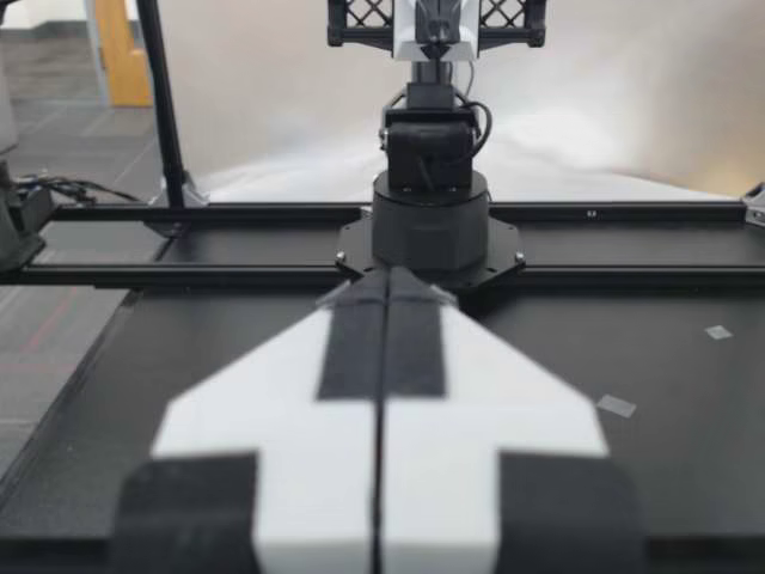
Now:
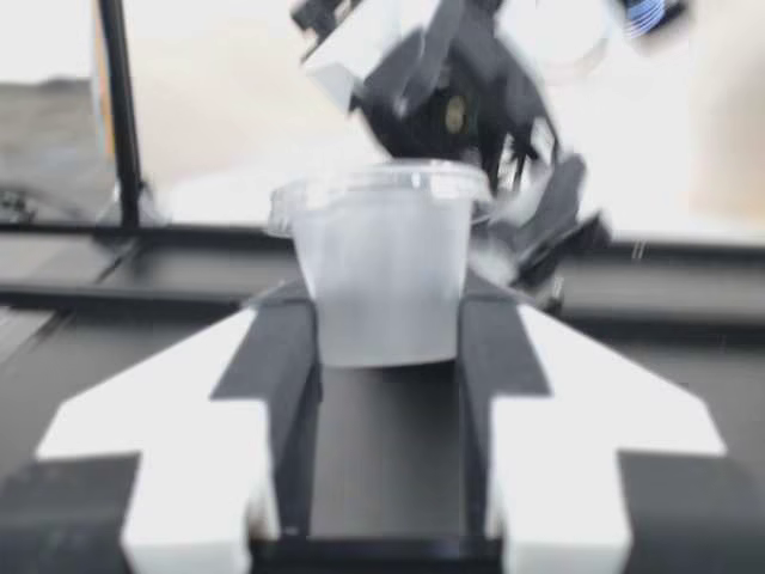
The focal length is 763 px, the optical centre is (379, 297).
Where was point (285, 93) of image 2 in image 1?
[297, 91]
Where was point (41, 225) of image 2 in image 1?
[103, 208]
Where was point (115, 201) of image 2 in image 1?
[162, 186]
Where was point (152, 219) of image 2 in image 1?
[194, 200]
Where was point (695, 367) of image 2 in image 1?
[625, 310]
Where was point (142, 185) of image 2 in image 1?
[184, 173]
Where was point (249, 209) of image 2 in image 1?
[271, 187]
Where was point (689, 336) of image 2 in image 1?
[623, 285]
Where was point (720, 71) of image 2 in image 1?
[661, 53]
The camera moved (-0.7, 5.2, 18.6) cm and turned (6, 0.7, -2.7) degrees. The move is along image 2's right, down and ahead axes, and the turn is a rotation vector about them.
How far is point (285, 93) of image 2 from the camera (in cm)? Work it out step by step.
Match in image 1: (297, 91)
Lens distortion: small
Without the rotation = (297, 91) rotated by (-6, -0.7, 2.7) degrees = (297, 171)
Shift in y = 171 - 93 = 78 px
Pixels from centre = 171 - 297 = -126 px
Depth = (focal length * move down - pixels from centre * move ahead) / shift = (763 * 5.2 - (-126) * 18.6) / 78 = (3967.6 - (-2343.6)) / 78 = 6311.2 / 78 = 80.9 cm
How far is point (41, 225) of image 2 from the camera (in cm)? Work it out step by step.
Match in image 1: (103, 208)
Lens distortion: small
Without the rotation = (103, 208) rotated by (-6, -0.7, 2.7) degrees = (97, 275)
Shift in x = 97 - 41 = 56 px
Pixels from centre = 97 - 379 = -282 px
Depth = (focal length * move right - pixels from centre * move ahead) / shift = (763 * (-0.7) - (-282) * 18.6) / 56 = (-534.1 - (-5245.2)) / 56 = 4711.1 / 56 = 84.1 cm
